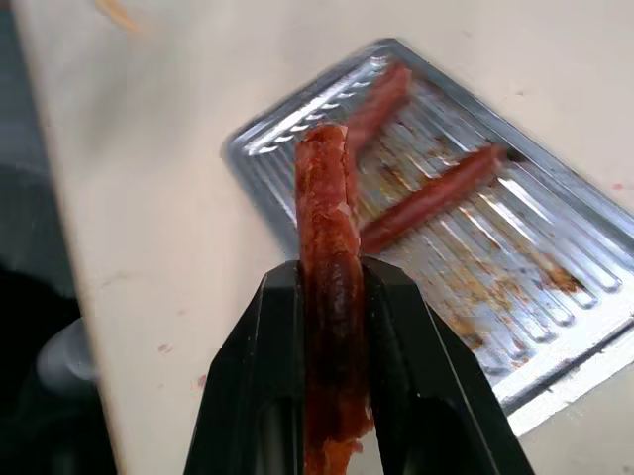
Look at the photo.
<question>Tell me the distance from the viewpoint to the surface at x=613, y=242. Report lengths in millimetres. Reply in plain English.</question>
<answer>Looking through the camera, the surface at x=613, y=242 is about 173 millimeters away.</answer>
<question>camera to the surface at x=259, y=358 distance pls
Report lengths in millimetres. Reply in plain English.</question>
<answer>From where the picture was taken, the surface at x=259, y=358 is about 60 millimeters away.</answer>
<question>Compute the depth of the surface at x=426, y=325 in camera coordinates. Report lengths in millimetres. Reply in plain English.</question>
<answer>Along the camera's viewing axis, the surface at x=426, y=325 is 66 millimeters out.</answer>
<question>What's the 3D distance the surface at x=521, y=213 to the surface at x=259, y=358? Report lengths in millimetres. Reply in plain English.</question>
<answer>The actual distance between the surface at x=521, y=213 and the surface at x=259, y=358 is close to 176 millimeters.</answer>
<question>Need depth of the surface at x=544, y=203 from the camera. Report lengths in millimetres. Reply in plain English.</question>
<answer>The surface at x=544, y=203 sits 190 millimeters from the camera.</answer>
